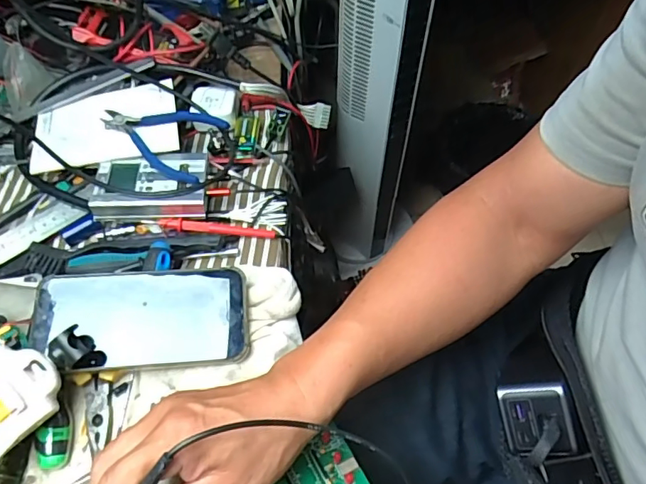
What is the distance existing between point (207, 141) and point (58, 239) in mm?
176

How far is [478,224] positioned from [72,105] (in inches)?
16.47

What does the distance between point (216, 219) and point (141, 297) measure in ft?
0.376

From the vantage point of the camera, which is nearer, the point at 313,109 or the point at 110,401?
the point at 110,401

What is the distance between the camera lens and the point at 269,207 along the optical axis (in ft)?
1.673

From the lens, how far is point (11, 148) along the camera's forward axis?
52.9 cm

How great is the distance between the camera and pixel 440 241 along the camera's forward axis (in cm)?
37.5

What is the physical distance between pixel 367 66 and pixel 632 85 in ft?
2.050

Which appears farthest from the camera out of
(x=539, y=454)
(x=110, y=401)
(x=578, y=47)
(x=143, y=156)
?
(x=578, y=47)

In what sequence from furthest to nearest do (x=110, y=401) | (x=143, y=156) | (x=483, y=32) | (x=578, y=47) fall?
(x=483, y=32), (x=578, y=47), (x=143, y=156), (x=110, y=401)

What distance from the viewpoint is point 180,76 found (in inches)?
21.42

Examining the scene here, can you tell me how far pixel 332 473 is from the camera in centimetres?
35.8

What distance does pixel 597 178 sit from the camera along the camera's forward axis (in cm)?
32.2

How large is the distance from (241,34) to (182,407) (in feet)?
1.610

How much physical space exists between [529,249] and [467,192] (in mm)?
62

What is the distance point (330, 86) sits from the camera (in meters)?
0.984

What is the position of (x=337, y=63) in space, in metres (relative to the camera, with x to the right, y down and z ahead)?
(0.026, -0.313, 0.896)

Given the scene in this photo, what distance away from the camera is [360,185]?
1.026m

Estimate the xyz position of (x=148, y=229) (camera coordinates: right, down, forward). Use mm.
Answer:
(-168, -12, 491)

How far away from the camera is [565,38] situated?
1.276 m

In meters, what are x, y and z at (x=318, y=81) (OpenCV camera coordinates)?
(-0.009, -0.298, 0.949)

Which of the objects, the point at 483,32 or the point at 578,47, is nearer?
the point at 578,47

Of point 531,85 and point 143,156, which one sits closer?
point 143,156
